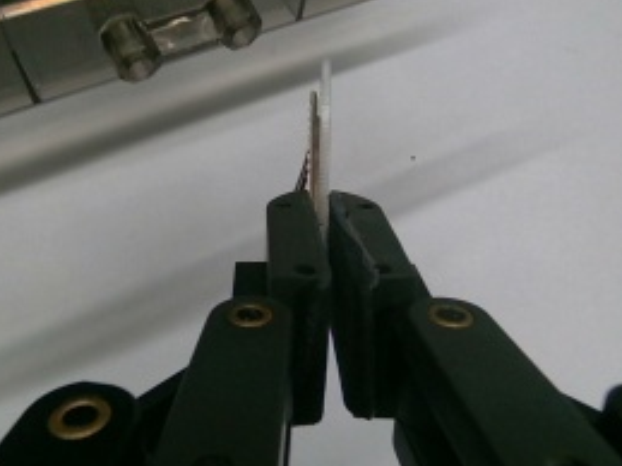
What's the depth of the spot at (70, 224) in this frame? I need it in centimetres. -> Its depth is about 17.9 centimetres.
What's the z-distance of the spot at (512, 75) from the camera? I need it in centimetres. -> Somewhere near 23.6 centimetres.
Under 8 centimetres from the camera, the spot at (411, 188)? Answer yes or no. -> No.
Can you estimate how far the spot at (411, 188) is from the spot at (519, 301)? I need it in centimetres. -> Approximately 5.7 centimetres.
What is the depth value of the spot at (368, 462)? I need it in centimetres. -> 16.1 centimetres or so.
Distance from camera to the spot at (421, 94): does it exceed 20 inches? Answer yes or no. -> No.
